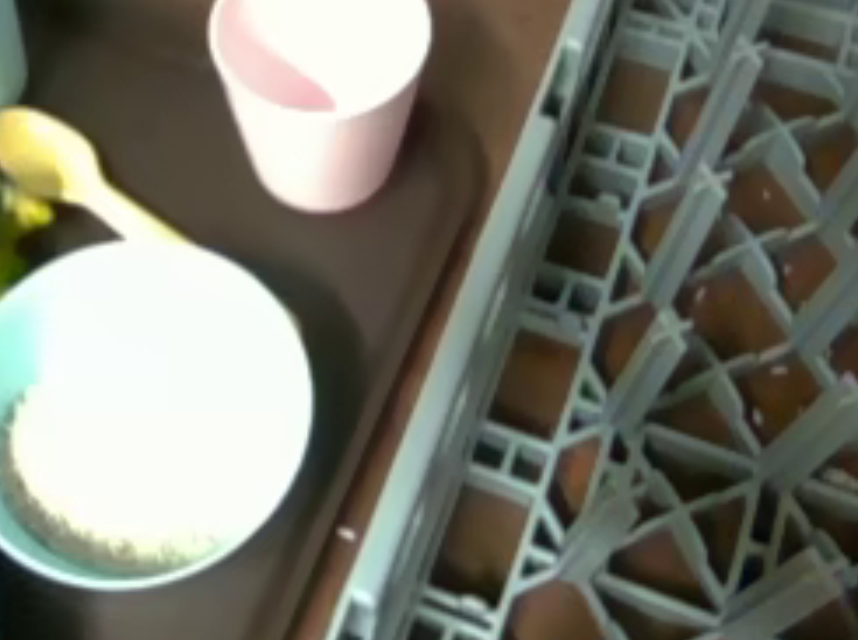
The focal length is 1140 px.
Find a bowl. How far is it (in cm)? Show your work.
Position in the image: (134, 361)
Edges: (131, 243), (131, 589)
Size in the image = 589 − 243 = 346 px
Physical size ≈ 11.8 cm
Distance = focal length × physical size ÷ size in the image = 1140 × 11.8 ÷ 346 = 38.9 cm
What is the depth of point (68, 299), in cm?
40.4
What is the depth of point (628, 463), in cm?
38.6
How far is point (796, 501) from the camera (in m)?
0.379
